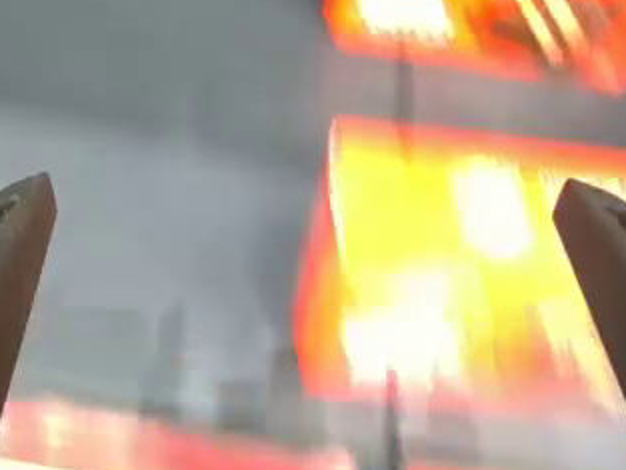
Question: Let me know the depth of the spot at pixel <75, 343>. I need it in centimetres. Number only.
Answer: 28

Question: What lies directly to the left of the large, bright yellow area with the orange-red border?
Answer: A blurred grey area lies directly to the left of it.

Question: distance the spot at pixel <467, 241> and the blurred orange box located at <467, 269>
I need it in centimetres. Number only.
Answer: 1

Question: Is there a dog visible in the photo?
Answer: No, there is not.

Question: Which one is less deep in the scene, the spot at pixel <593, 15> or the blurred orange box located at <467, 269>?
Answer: blurred orange box located at <467, 269>

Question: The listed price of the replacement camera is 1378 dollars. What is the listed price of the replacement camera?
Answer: 1378 dollars

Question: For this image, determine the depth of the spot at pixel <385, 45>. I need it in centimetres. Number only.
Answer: 41

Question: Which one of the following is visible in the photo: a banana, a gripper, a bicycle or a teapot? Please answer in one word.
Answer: Gripper

